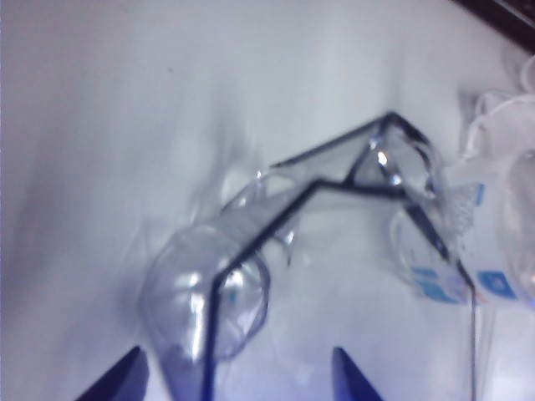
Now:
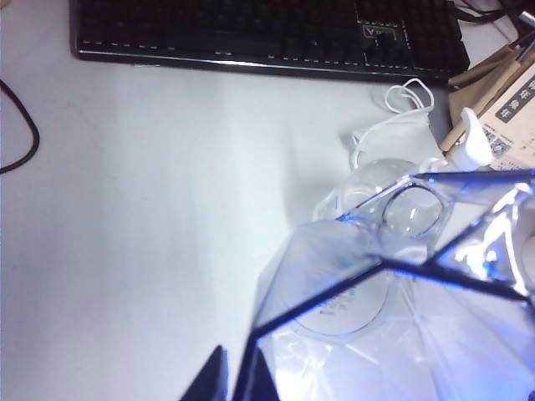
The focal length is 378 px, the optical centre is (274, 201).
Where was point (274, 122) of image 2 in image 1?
[385, 36]
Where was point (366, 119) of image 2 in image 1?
[491, 84]
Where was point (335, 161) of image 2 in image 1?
[444, 128]
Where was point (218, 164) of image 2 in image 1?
[294, 68]
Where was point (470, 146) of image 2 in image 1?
out of view
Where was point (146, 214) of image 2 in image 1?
[162, 105]
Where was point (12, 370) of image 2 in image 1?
out of view
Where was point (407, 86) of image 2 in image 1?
out of view
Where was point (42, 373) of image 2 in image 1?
out of view
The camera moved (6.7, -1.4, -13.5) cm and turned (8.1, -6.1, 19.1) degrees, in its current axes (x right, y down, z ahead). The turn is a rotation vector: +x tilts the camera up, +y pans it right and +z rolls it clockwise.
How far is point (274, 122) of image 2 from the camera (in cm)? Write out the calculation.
Same point in image 1: (385, 36)
Lens distortion: small
With the camera's turn undone = (385, 36) rotated by (-8.1, 6.1, -19.1) degrees = (371, 59)
Parallax in x = 371 - 274 = 97 px
Pixels from centre = 371 - 274 = 97 px
Depth = (focal length * move right - pixels from centre * move ahead) / parallax = (378 * 6.7 - 97 * (-13.5)) / 97 = (2532.6 - (-1309.5)) / 97 = 3842.1 / 97 = 39.6 cm
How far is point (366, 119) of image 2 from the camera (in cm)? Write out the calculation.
Same point in image 1: (491, 84)
Lens distortion: small
With the camera's turn undone = (491, 84) rotated by (-8.1, 6.1, -19.1) degrees = (492, 63)
Parallax in x = 492 - 366 = 126 px
Pixels from centre = 492 - 274 = 218 px
Depth = (focal length * move right - pixels from centre * move ahead) / parallax = (378 * 6.7 - 218 * (-13.5)) / 126 = (2532.6 - (-2943)) / 126 = 5475.6 / 126 = 43.5 cm
